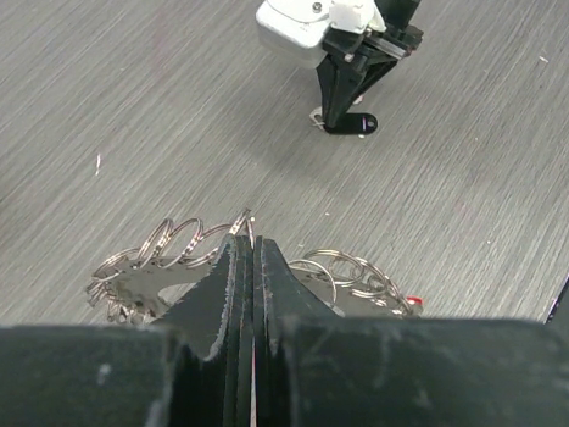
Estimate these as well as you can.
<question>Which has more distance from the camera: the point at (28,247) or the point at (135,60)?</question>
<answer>The point at (135,60).</answer>
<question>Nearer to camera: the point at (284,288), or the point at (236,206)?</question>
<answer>The point at (284,288).</answer>
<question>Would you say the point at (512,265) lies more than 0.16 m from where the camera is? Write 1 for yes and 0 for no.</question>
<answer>1</answer>
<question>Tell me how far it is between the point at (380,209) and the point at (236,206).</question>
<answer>About 0.117 m.</answer>
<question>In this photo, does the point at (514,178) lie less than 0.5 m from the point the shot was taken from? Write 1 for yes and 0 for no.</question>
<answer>1</answer>
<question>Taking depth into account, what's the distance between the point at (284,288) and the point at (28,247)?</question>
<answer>About 0.369 m.</answer>
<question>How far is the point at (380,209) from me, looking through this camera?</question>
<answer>About 0.389 m.</answer>
